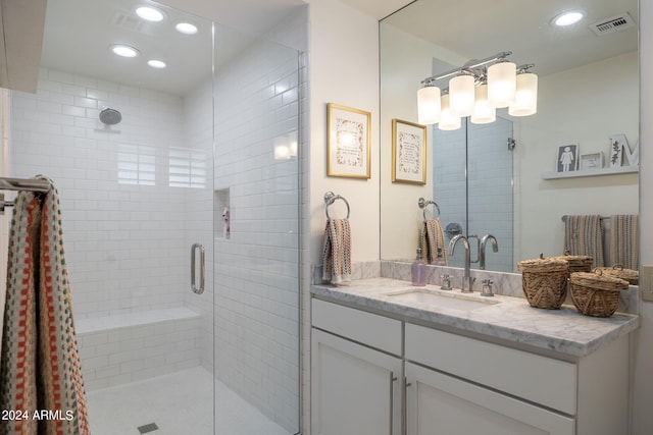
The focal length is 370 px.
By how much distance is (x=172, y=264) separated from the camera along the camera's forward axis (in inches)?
96.4

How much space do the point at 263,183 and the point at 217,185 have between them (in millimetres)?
327

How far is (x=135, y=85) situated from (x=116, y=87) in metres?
0.10

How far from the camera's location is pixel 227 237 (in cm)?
238

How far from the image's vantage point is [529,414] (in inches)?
48.4

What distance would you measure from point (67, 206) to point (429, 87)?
2174mm

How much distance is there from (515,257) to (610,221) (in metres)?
0.43

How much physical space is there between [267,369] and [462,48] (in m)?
2.25

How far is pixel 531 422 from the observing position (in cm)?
123

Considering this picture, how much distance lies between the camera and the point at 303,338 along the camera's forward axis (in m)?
2.21

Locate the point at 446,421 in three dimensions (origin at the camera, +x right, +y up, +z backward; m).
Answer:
(0.48, -0.81, -1.48)

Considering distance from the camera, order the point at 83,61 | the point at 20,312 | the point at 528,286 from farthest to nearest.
1. the point at 83,61
2. the point at 528,286
3. the point at 20,312

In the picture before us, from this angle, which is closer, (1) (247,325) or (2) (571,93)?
(2) (571,93)

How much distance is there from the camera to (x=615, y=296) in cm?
138

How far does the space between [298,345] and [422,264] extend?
2.91 ft

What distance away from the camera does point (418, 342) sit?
1580mm

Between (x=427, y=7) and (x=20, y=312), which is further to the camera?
(x=427, y=7)

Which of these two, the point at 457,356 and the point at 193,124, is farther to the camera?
the point at 193,124

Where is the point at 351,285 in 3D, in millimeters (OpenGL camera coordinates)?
(143, -392, -2145)

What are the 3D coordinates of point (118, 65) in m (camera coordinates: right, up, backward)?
(-1.19, 0.87, -2.13)

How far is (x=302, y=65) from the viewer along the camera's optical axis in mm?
2215

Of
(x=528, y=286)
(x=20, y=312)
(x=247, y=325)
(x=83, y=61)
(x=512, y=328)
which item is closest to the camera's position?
(x=20, y=312)

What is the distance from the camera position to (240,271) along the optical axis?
2.37m
